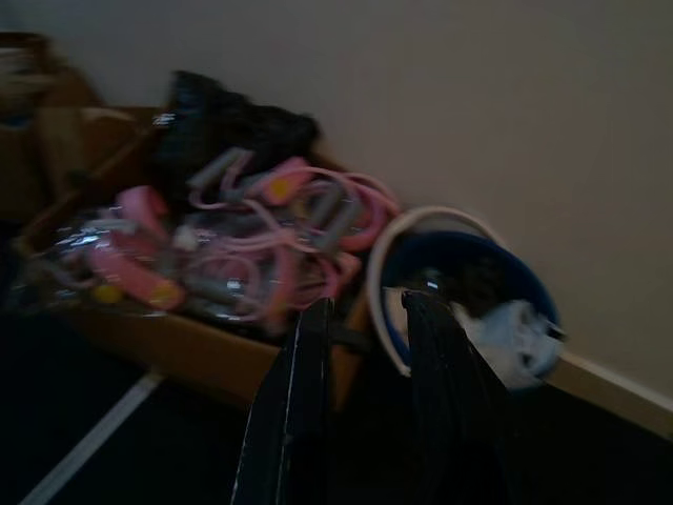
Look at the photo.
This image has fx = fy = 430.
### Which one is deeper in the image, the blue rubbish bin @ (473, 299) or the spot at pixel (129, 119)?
That would be the spot at pixel (129, 119).

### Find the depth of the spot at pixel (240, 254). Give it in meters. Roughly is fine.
Around 0.62 meters.

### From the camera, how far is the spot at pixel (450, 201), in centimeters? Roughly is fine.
76 centimeters, roughly.

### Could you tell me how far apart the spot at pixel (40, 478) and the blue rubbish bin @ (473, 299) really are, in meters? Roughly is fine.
0.77 meters

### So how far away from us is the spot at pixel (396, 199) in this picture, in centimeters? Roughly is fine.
80 centimeters, roughly.

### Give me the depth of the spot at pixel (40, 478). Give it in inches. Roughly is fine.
Close to 28 inches.

